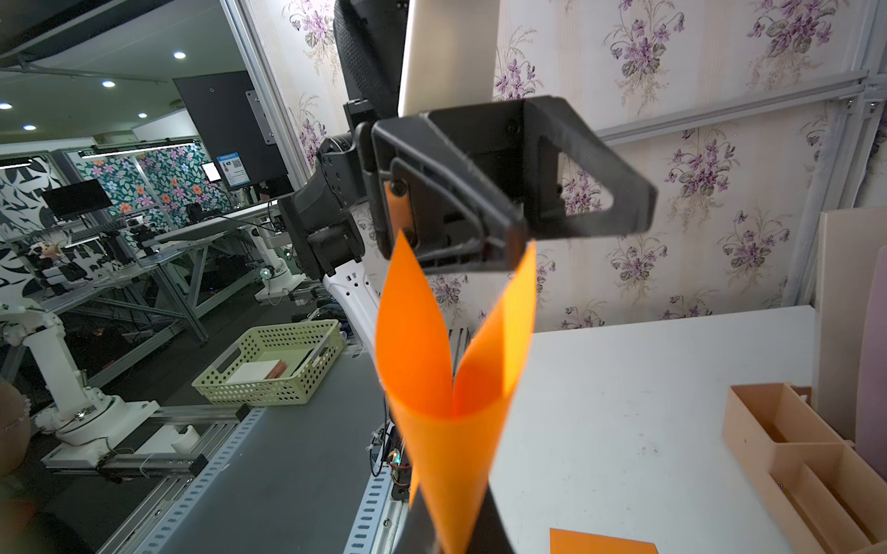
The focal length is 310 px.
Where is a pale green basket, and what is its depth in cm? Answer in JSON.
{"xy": [288, 341], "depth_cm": 89.4}
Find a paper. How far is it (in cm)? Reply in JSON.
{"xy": [441, 441], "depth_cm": 5.1}
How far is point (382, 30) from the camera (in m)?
0.19
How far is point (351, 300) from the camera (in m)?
0.47
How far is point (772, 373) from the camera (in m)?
0.53
